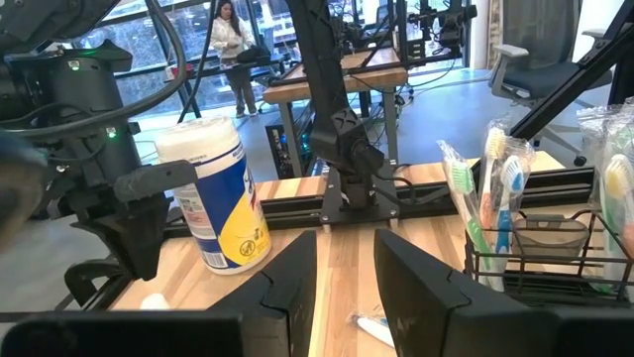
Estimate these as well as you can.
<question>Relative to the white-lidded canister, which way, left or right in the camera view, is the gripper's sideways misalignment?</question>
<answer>right</answer>
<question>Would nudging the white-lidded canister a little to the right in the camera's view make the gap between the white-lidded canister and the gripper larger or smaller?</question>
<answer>smaller</answer>
